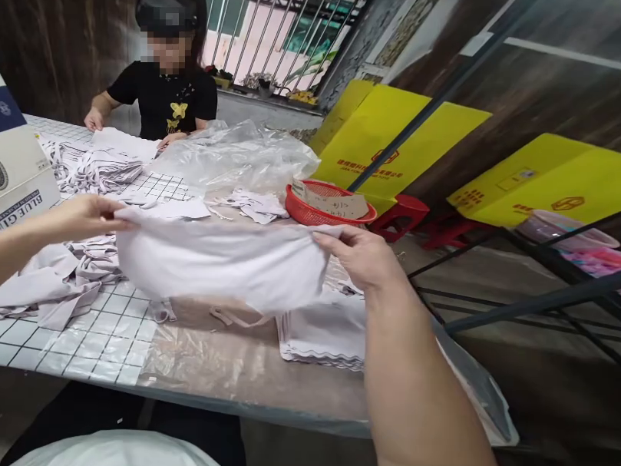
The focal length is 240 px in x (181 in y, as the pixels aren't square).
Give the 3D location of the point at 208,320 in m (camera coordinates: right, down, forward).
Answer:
(-0.175, 0.214, 0.405)

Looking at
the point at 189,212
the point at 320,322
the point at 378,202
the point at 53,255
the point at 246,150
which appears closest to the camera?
the point at 53,255

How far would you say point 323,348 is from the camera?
1.475 ft

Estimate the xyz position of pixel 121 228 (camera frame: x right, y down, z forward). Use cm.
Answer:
(-21.4, -1.2, 23.5)

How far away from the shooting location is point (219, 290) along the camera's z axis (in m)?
0.319

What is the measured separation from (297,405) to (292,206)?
27.35 inches

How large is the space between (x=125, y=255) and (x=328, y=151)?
1694 millimetres

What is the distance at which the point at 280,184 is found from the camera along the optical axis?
96.9 centimetres

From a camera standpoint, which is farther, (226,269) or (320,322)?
(320,322)

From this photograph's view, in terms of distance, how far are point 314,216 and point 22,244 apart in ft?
2.642

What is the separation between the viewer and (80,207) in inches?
7.70

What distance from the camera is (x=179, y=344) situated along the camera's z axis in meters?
0.343

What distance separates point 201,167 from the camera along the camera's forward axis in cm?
88.7

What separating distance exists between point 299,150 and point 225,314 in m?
0.818

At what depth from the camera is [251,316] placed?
45.6 cm

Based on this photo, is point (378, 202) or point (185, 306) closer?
point (185, 306)

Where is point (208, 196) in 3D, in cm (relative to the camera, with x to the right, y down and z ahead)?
(-32.5, -16.8, 78.4)

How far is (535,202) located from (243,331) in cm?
247.0

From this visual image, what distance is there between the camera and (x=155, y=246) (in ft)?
0.922

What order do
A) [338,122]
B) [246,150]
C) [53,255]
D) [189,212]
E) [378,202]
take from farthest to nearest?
[378,202] → [338,122] → [246,150] → [189,212] → [53,255]

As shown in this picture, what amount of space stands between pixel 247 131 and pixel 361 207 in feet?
1.980

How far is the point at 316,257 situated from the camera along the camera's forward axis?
36.3 cm

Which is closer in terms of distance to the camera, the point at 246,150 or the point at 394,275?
the point at 394,275
